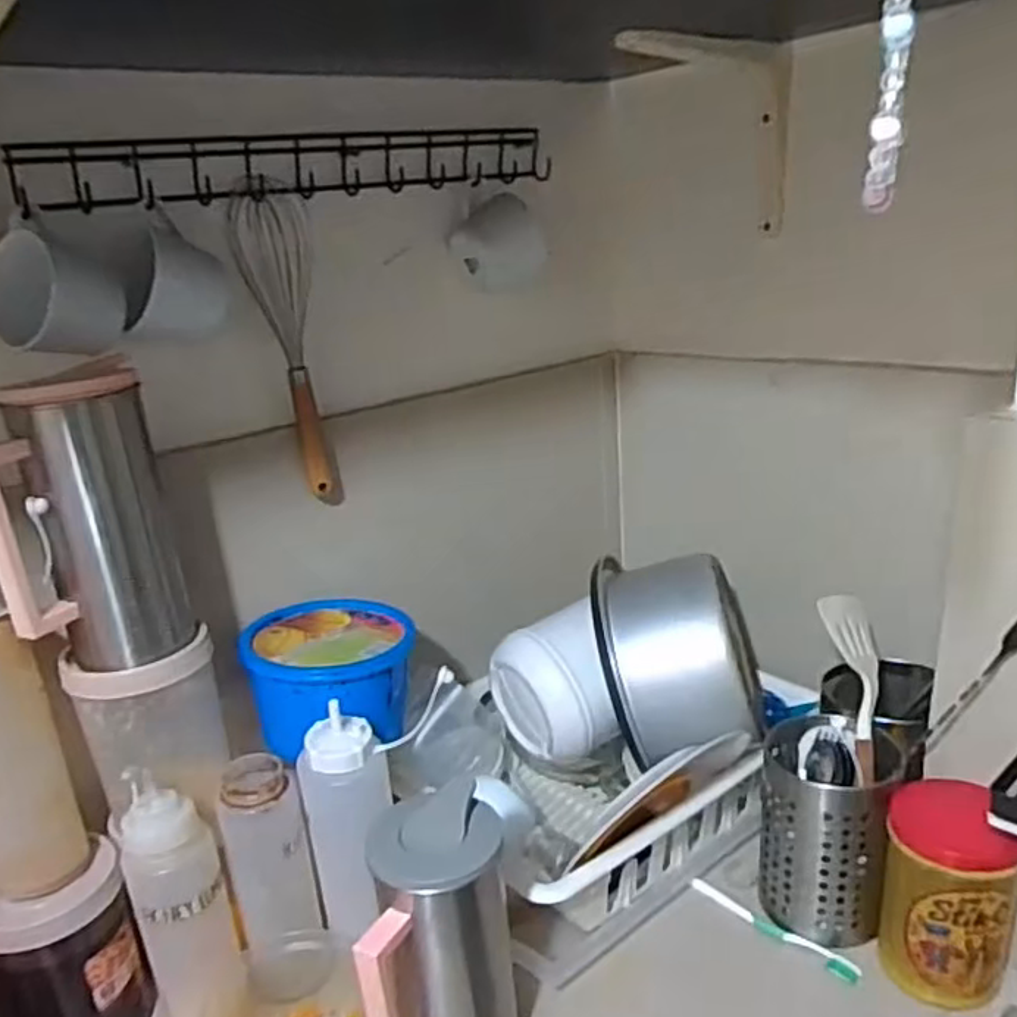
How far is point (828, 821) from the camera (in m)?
0.759
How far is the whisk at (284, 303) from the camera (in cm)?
81.7
